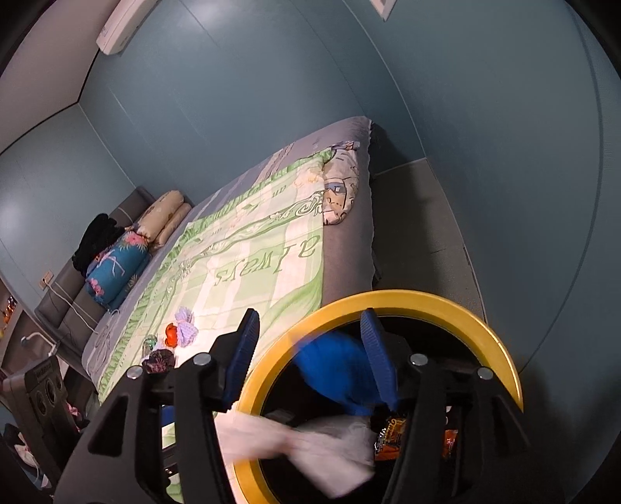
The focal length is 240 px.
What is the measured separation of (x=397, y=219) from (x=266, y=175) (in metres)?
0.743

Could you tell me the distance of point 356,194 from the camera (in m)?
0.686

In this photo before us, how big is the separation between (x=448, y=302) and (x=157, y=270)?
146.6 cm

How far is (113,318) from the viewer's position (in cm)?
125.3

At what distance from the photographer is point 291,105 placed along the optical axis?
137.5cm

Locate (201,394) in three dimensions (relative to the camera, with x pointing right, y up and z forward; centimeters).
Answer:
(-3.5, -4.6, 6.1)

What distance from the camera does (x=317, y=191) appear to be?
659 mm

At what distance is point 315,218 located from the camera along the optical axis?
55.7cm

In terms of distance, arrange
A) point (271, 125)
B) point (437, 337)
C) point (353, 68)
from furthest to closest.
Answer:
point (271, 125), point (353, 68), point (437, 337)

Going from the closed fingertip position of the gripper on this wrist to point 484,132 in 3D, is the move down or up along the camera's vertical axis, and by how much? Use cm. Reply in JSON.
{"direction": "up", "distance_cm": 22.1}

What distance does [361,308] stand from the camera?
240 millimetres

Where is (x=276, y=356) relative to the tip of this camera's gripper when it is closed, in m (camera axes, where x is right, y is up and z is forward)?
(-0.039, -0.082, 0.121)

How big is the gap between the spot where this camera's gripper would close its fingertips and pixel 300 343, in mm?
143

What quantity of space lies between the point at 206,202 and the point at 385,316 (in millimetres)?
1975

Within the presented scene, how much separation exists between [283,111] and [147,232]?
1.421 m

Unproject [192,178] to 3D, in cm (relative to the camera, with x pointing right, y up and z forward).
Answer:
(-110.5, 68.4, 196.9)

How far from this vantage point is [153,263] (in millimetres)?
1491

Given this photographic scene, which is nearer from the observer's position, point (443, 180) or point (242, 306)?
point (242, 306)

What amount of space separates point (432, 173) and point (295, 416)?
4.736 ft

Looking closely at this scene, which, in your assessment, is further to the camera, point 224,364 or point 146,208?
point 146,208

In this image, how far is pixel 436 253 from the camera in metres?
0.871

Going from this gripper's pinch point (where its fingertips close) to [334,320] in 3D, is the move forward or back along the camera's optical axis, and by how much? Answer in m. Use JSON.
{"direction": "forward", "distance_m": 0.121}

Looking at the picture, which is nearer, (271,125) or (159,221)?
(271,125)

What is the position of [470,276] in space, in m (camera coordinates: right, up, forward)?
(0.574, -0.088, 0.714)

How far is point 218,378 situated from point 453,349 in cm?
20.6

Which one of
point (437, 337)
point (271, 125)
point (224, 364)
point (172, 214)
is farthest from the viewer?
point (172, 214)

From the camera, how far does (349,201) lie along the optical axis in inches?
24.78
